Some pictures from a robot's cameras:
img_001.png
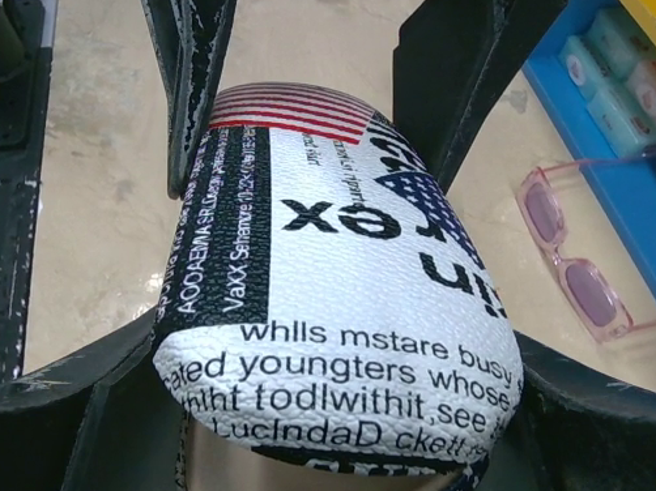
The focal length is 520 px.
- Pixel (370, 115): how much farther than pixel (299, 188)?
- 4.0 centimetres
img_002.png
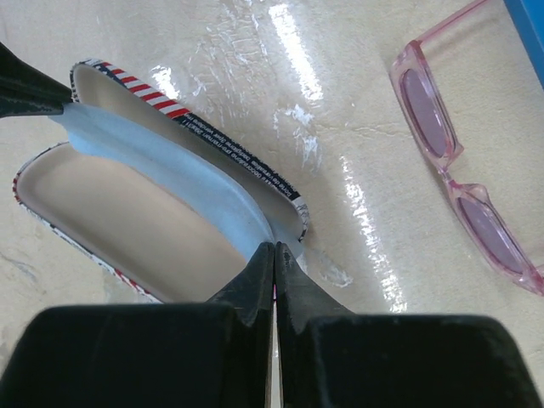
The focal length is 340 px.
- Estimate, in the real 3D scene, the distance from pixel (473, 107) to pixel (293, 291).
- 17.7 centimetres
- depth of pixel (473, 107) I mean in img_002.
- 19.8 centimetres
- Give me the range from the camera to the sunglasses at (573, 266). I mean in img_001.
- 39.4 centimetres
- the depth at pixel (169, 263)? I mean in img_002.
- 20.2 centimetres
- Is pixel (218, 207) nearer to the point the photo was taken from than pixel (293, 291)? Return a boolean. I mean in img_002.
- False
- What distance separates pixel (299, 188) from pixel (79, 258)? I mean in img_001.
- 36.3 centimetres
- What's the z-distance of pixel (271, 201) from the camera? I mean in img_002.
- 17.1 centimetres
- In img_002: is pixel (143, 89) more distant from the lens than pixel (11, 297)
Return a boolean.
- False
